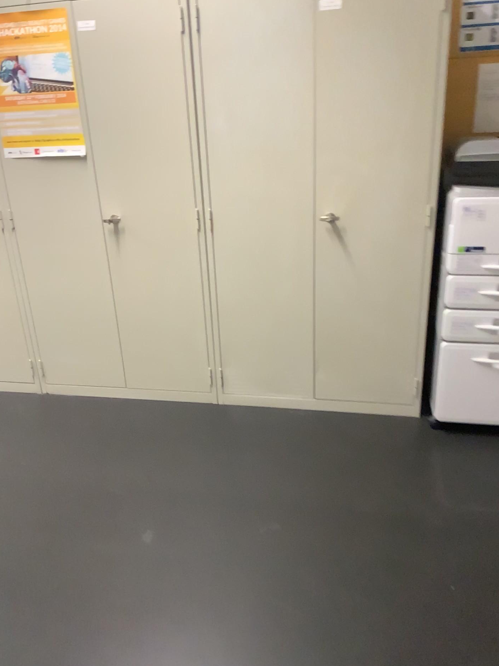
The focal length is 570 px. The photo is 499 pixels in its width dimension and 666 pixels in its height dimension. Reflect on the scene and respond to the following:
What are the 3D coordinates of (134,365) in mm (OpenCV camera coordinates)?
(-602, 172, 2958)

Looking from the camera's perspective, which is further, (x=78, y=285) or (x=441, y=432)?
(x=78, y=285)

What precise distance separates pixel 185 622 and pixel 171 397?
1.42 m

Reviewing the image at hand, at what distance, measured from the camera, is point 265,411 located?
283 centimetres

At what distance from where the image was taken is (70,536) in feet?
6.66

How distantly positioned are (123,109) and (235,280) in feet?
2.95

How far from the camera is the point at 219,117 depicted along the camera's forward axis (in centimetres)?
239

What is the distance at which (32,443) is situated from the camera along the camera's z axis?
263cm

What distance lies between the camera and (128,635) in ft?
5.38

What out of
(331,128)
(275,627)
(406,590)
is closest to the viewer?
(275,627)

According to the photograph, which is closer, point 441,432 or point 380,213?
point 380,213

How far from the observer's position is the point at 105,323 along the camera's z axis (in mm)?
2896

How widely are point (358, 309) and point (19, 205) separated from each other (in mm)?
1710

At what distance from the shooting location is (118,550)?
196cm

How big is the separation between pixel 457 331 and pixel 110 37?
192cm

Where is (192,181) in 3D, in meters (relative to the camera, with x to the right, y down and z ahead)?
(-0.25, -0.68, 2.52)

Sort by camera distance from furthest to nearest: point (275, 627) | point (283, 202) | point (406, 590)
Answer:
point (283, 202) → point (406, 590) → point (275, 627)

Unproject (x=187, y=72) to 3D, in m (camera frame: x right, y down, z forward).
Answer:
(-0.26, -1.09, 2.35)

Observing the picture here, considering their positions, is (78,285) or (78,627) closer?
(78,627)

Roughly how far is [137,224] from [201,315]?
53 centimetres

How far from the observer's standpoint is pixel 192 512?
2126mm

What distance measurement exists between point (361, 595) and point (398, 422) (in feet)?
3.56

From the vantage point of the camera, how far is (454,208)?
2.26 meters
